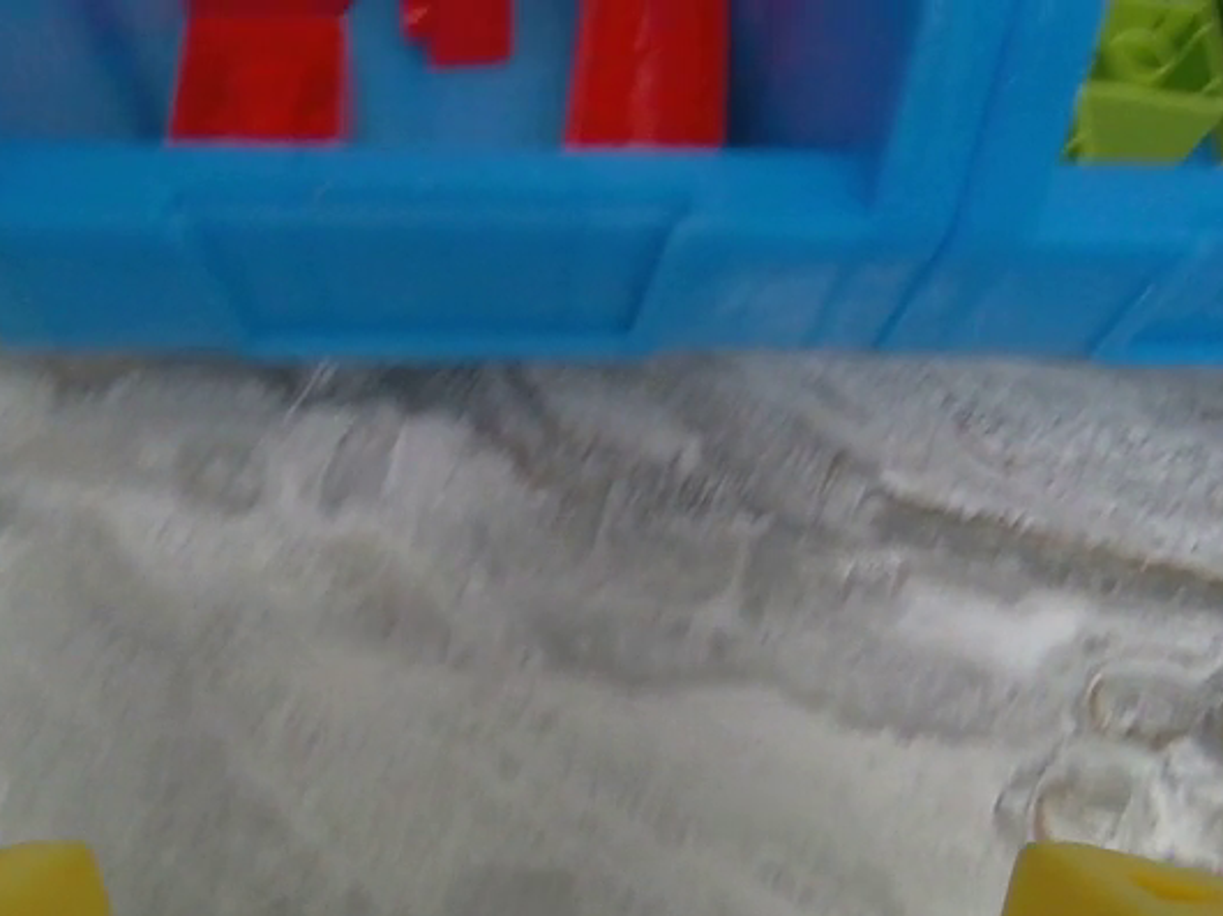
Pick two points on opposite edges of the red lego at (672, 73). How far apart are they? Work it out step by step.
Physical span ≈ 3.3 cm
Edges: (573, 73), (728, 73)
Span in the image = 728 − 573 = 155 px
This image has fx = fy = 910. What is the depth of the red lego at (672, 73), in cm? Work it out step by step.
Distance = focal length × physical span / span in the image = 910 × 3.3 / 155 = 19.4 cm
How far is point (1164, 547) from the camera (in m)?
0.177
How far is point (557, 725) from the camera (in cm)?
15.7
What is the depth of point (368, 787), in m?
0.151
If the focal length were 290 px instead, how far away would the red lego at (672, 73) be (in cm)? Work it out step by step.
Distance = focal length × physical span / span in the image = 290 × 3.3 / 155 = 6.2 cm
